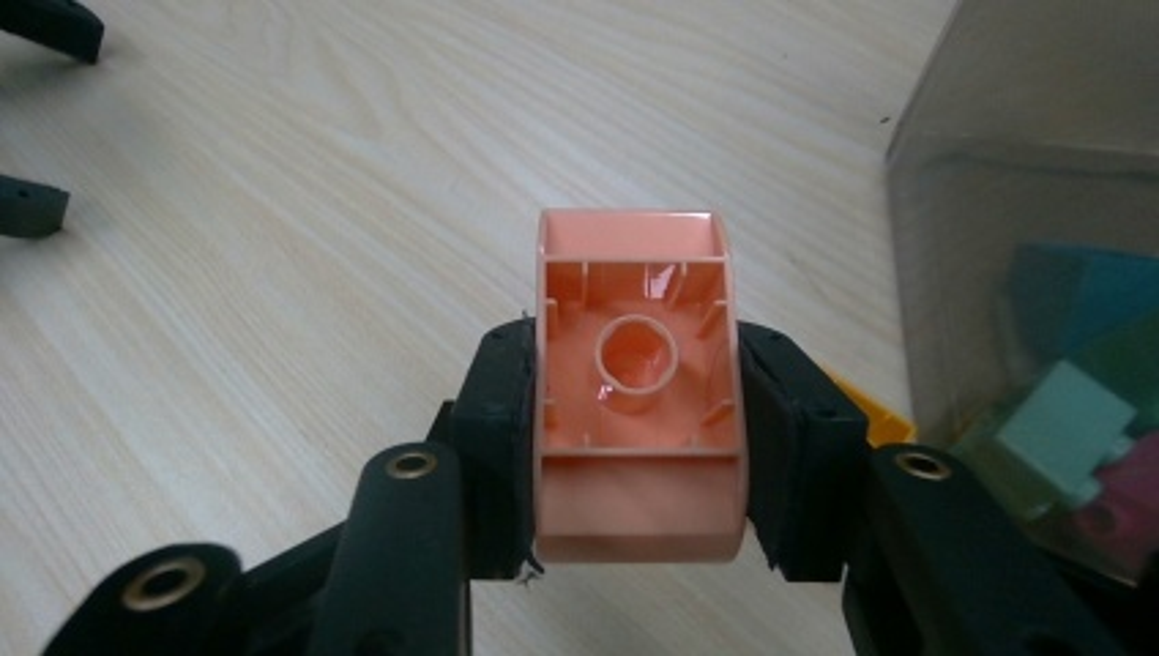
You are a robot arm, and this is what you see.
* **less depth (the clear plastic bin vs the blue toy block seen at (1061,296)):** the blue toy block
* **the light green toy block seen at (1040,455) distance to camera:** 14.1cm
